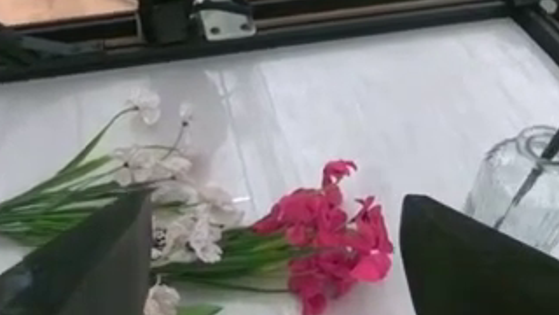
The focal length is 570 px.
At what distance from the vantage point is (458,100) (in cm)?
51.4

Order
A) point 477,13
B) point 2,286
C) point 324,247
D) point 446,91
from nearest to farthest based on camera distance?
point 2,286
point 324,247
point 446,91
point 477,13

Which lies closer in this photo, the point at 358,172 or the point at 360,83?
the point at 358,172

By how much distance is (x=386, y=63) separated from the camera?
0.548 meters

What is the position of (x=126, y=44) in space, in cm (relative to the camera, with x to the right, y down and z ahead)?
(-14.7, -10.8, 52.6)

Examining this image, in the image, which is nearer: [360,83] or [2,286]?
[2,286]

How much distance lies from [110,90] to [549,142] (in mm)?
357

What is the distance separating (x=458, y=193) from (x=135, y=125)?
0.266 m

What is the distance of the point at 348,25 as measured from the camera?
22.34 inches

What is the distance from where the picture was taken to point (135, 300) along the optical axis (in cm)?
9.1

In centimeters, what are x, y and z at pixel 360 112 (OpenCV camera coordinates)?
(6.9, -4.0, 49.9)

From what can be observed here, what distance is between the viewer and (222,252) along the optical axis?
372 mm

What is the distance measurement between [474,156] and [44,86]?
0.382 metres

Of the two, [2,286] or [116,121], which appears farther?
[116,121]

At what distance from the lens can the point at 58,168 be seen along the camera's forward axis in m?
0.442

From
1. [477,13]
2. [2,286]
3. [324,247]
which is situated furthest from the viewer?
[477,13]

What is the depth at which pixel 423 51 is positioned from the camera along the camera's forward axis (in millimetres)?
562

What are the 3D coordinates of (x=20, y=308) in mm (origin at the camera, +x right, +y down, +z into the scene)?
(-28, 16, 61)

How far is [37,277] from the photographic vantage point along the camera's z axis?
68 millimetres

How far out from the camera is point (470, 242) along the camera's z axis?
0.287 ft

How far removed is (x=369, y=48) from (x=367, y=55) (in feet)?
0.036

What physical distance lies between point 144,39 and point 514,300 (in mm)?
504

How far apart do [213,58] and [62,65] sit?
144 millimetres
